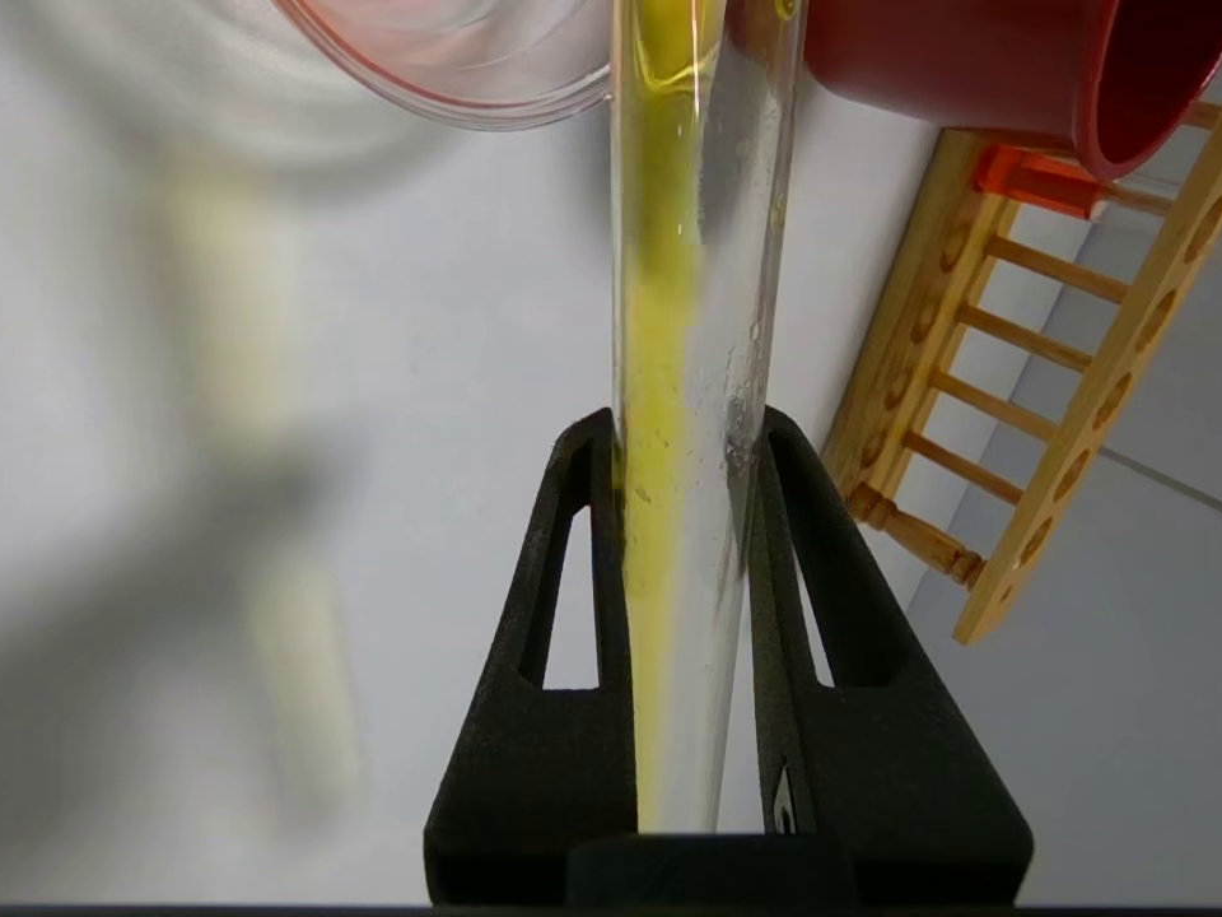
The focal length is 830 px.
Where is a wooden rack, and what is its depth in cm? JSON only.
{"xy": [956, 240], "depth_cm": 31.0}
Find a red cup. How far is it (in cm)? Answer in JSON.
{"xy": [1058, 74], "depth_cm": 13.6}
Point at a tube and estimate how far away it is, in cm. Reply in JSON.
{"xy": [696, 310], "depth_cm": 14.6}
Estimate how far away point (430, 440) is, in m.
0.197
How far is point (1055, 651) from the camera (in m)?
0.512
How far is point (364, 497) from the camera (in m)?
0.191
